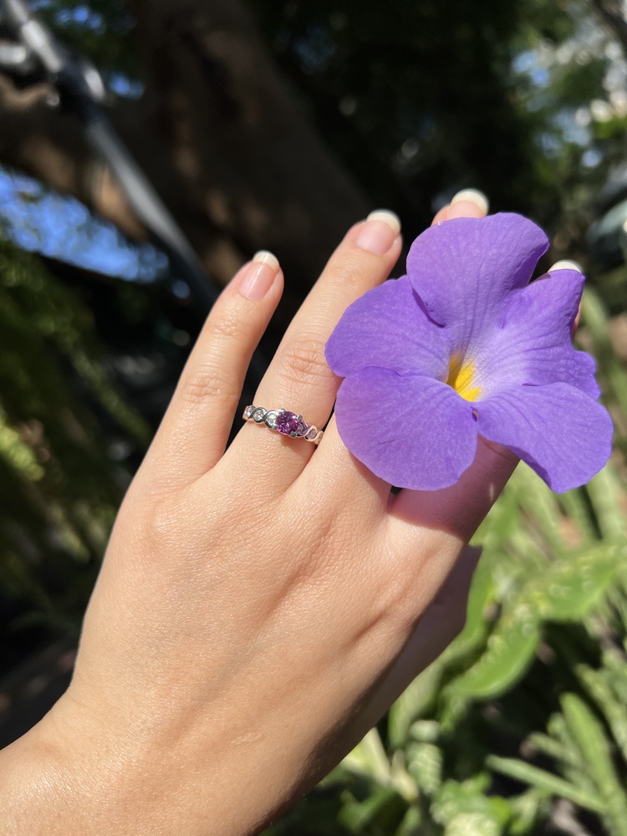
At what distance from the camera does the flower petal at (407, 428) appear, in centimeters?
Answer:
14.6
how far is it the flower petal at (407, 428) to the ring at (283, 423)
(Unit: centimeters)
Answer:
3.3
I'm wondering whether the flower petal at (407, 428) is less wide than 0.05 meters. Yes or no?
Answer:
yes
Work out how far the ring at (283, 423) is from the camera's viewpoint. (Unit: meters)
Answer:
0.164
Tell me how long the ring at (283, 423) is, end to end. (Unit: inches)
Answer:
0.8
